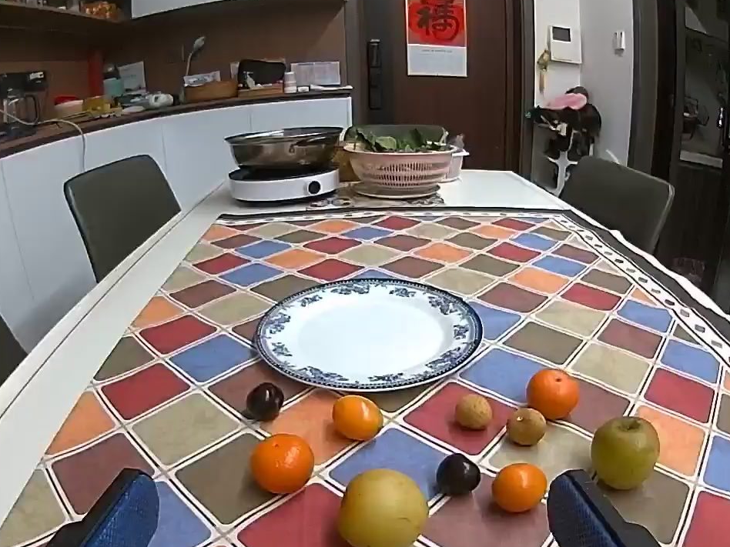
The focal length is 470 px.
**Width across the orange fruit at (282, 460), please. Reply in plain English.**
I'd say 0.040 meters.

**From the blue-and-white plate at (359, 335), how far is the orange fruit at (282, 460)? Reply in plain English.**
approx 0.208 meters

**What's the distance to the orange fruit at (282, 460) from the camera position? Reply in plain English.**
Depth: 0.278 meters.

